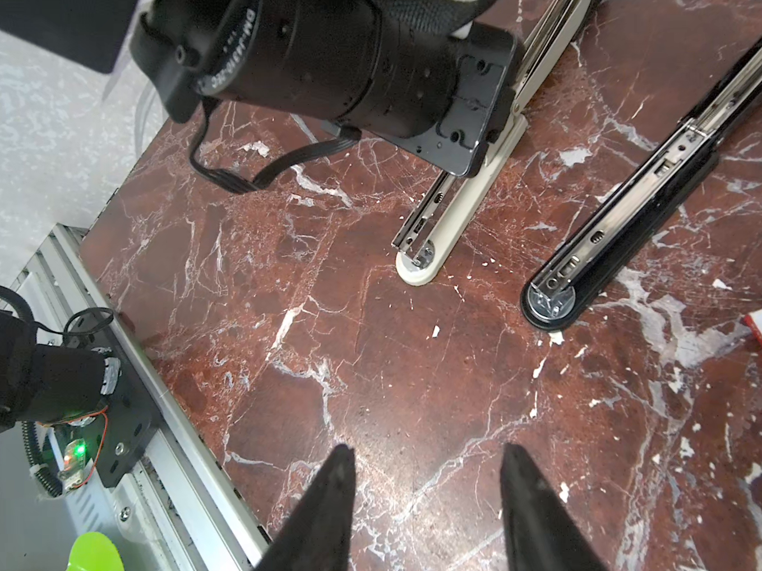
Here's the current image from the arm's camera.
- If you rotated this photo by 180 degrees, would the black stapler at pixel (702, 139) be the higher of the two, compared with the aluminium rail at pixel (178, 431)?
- no
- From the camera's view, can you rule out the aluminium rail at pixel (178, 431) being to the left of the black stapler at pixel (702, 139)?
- no
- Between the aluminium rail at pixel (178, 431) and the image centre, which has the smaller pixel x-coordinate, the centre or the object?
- the object
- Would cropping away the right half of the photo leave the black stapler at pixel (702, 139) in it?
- no
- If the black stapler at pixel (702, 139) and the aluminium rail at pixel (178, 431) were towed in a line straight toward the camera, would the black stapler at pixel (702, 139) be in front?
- yes
